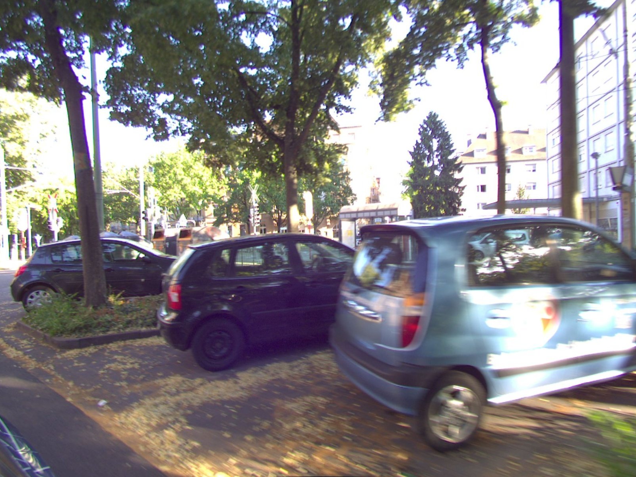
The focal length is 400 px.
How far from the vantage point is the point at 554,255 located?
2907 mm

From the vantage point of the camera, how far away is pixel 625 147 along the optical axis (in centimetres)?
3037

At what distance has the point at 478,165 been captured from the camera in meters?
62.7

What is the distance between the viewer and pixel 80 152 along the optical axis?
6690 millimetres

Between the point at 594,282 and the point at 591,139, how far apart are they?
4110 cm

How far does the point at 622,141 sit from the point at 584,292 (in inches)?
1434

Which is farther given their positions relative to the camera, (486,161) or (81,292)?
(486,161)

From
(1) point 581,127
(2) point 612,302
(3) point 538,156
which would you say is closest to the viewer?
(2) point 612,302

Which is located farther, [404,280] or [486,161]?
[486,161]

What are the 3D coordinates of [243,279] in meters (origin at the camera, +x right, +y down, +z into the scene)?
(-0.85, 0.45, 4.52)

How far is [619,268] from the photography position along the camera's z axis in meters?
3.23

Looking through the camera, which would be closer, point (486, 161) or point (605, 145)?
point (605, 145)

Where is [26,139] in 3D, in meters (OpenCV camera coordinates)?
(-21.67, -7.14, 29.81)

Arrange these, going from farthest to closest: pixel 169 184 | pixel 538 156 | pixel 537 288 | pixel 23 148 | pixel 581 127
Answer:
1. pixel 538 156
2. pixel 169 184
3. pixel 23 148
4. pixel 581 127
5. pixel 537 288

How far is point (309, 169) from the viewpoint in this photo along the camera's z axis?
10743mm

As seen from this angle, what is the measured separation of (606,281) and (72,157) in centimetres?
748

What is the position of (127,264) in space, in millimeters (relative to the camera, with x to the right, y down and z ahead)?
(-4073, 540, 8562)

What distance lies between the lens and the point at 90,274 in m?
8.27

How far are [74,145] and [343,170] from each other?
7374 mm

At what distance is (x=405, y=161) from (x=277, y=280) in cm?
4092

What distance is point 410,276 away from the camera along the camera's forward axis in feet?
10.1

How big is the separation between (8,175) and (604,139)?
162 ft

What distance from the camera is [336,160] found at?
1104cm
